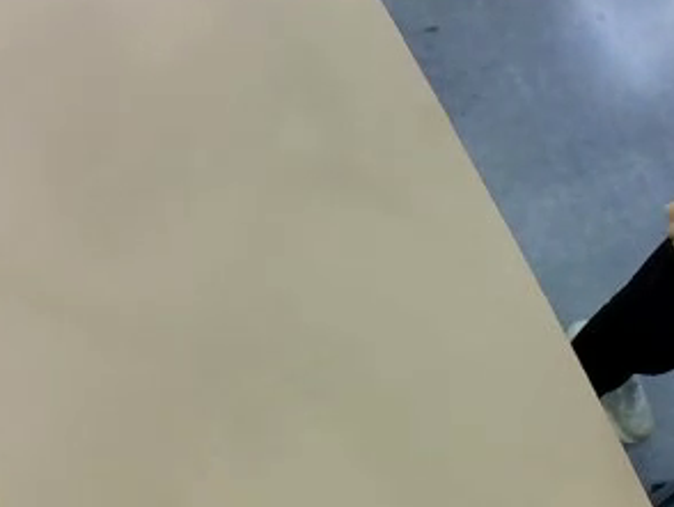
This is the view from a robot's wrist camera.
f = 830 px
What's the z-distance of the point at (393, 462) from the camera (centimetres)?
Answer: 76.5
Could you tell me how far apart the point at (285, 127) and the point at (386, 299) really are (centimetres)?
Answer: 22.1
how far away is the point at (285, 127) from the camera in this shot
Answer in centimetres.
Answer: 89.9
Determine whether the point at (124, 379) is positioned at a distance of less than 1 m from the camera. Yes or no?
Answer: yes
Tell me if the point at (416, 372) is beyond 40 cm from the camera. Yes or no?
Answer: yes
